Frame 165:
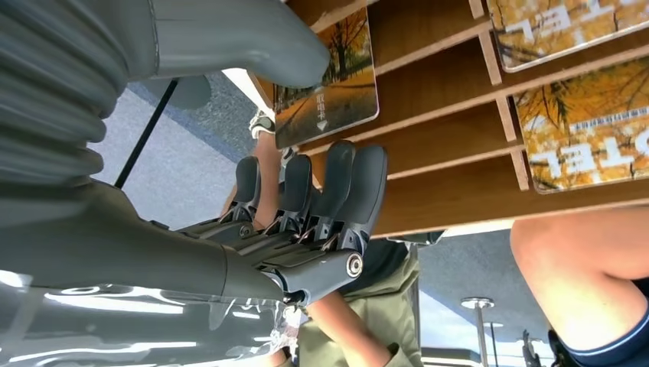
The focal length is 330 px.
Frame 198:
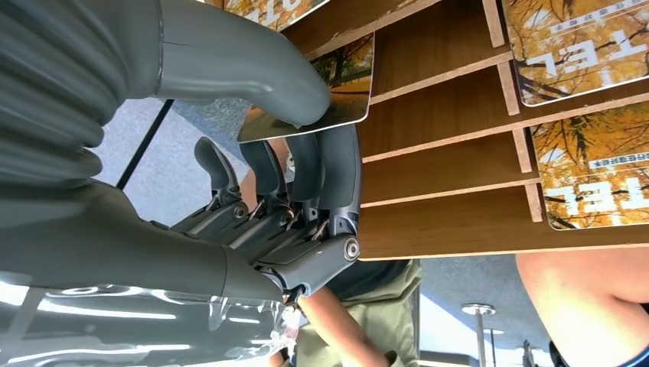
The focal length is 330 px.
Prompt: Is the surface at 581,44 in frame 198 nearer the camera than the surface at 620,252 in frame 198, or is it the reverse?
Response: surface at 581,44 in frame 198

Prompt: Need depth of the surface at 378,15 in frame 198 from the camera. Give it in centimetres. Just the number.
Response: 10.9

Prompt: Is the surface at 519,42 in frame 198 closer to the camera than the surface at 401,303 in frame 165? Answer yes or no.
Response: Yes

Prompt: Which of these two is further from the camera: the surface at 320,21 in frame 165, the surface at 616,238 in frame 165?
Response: surface at 616,238 in frame 165

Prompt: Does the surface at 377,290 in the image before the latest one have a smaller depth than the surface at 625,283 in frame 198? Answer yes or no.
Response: No

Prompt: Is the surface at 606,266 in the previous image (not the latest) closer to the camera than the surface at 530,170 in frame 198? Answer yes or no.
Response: No

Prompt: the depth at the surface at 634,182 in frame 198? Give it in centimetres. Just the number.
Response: 10.5

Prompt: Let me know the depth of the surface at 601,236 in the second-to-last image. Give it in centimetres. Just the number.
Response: 33.6

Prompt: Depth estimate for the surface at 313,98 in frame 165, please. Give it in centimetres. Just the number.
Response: 13.9

